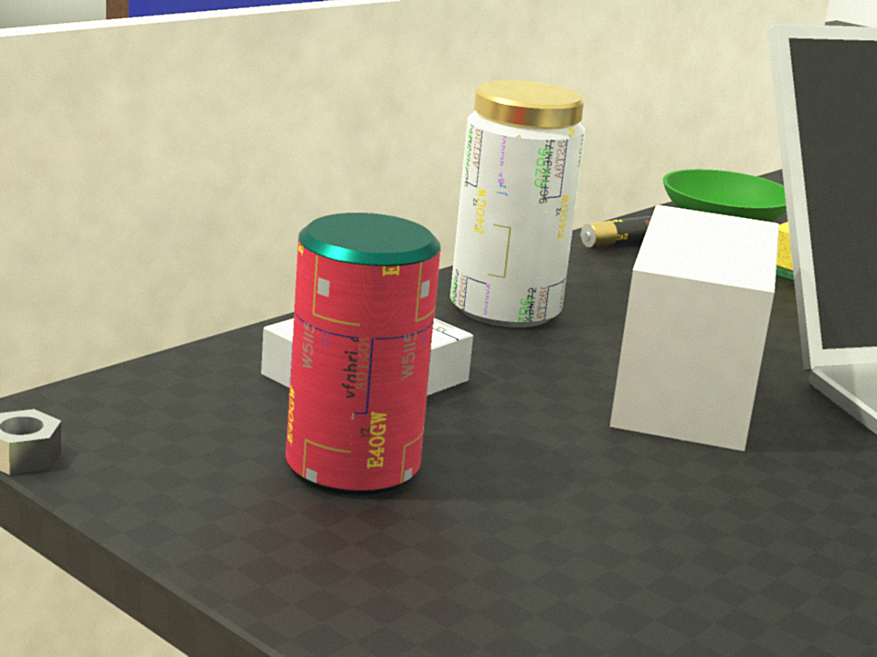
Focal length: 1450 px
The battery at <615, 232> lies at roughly 107 centimetres from the camera.
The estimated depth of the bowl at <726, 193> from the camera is 120 centimetres.
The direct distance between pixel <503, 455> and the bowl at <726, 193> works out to 53 centimetres.
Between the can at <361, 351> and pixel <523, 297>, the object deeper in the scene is pixel <523, 297>.
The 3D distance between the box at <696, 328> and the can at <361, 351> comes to 19 centimetres.
